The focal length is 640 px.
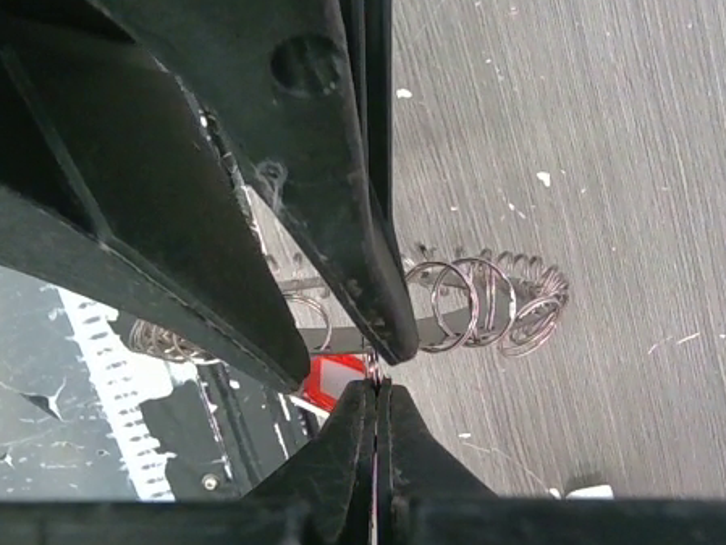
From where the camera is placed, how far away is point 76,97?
0.094m

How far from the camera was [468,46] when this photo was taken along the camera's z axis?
1.334ft

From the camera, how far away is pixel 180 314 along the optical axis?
108 millimetres

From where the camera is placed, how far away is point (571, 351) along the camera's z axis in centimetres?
43.3

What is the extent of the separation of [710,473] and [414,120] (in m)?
0.332

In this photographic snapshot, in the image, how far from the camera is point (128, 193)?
0.320 ft

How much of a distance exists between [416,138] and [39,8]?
1.105 feet

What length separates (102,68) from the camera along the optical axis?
0.104m

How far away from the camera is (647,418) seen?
1.443 feet

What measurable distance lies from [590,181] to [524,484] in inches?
8.55

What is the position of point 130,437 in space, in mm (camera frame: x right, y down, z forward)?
(-160, 114, 436)

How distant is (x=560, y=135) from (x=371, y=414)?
1.127 ft

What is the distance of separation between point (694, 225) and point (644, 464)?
0.571 feet

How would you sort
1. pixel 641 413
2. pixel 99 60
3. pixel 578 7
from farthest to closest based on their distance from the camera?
pixel 641 413 > pixel 578 7 > pixel 99 60

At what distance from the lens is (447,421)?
0.439 meters

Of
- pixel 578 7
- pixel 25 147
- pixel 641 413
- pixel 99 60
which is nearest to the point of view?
pixel 25 147

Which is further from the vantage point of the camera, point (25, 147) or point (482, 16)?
point (482, 16)

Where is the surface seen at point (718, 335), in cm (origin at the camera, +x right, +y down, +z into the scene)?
(25.0, 4.4, 43.3)

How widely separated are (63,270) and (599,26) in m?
0.399

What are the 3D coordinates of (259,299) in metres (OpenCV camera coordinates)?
(-0.021, 0.006, 0.130)

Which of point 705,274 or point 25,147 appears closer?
point 25,147

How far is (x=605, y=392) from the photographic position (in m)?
0.437
